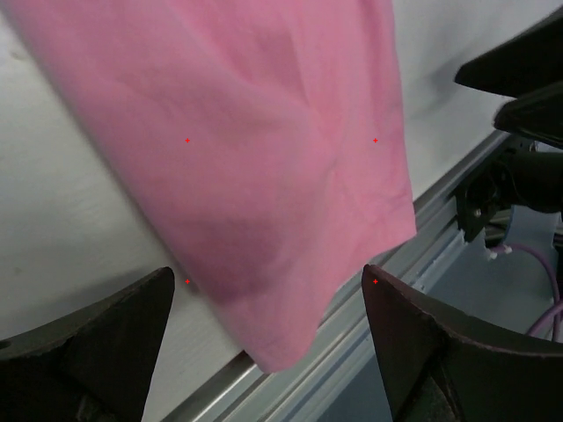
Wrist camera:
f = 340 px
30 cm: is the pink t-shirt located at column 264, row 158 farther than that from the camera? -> no
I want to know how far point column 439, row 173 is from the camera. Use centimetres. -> 32.3
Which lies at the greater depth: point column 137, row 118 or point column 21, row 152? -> point column 137, row 118
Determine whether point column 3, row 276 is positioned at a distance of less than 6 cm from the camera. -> no
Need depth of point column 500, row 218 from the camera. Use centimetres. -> 44.5
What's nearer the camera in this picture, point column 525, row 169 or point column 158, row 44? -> point column 158, row 44
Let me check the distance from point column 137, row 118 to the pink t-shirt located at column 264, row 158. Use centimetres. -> 6.3
